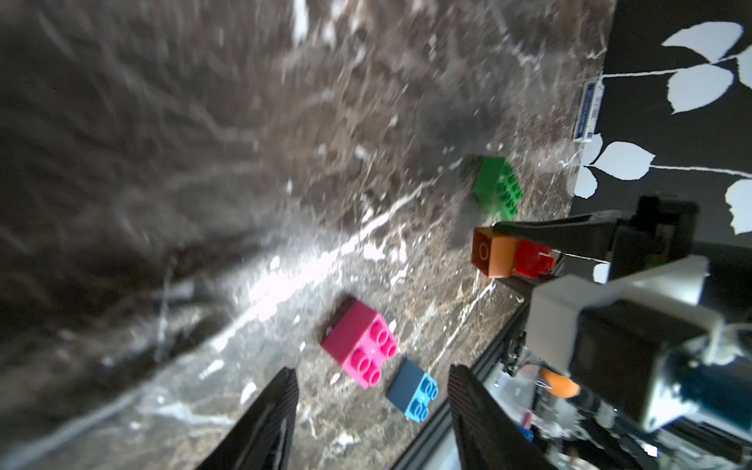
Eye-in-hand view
Operator: What's the actual width across the pink brick located at (x=361, y=341)? A rough figure will do.
Robot: 3 centimetres
Operator: Which is closest to the camera between the pink brick located at (x=361, y=341) and the green brick located at (x=497, y=190)?
Robot: the pink brick
